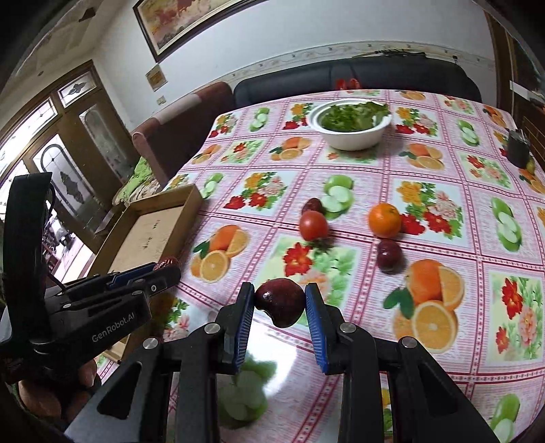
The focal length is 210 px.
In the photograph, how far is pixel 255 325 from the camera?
0.596 feet

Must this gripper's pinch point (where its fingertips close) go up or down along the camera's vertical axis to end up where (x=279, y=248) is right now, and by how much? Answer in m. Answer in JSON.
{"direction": "up", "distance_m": 0.021}

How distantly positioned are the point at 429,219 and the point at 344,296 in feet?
0.44

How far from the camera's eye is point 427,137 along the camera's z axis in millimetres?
283

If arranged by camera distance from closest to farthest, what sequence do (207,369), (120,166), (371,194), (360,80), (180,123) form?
(207,369) → (371,194) → (360,80) → (180,123) → (120,166)

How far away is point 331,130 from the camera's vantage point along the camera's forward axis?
0.30 metres

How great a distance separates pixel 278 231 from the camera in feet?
0.83

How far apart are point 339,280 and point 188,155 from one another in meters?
1.51

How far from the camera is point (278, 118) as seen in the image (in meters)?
0.45

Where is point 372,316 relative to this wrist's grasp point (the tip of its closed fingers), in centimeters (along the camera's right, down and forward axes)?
(7.8, 3.2, 2.5)

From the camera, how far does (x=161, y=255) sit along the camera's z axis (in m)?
0.23

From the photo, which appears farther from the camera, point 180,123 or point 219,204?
point 180,123

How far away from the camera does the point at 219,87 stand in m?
1.45

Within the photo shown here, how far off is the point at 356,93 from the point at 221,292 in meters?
0.49

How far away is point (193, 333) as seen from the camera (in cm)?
7.2

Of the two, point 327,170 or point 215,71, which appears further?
point 215,71

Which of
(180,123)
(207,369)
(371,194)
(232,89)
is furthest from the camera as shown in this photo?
(232,89)

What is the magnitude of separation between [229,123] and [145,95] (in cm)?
254.4

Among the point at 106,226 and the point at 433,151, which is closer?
the point at 433,151

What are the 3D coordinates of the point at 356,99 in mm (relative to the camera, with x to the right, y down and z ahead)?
(149, -258, 321)

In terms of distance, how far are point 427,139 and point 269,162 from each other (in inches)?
11.97

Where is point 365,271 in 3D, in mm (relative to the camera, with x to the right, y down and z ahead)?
(82, 35, 184)

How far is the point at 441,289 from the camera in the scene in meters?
0.14

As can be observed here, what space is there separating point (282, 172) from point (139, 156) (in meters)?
3.45

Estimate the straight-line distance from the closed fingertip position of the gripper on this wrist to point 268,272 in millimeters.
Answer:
90

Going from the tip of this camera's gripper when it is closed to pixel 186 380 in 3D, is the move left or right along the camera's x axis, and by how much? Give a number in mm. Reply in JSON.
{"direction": "left", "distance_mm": 29}

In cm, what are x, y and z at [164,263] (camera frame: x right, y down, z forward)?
(-10.7, 2.8, 17.5)
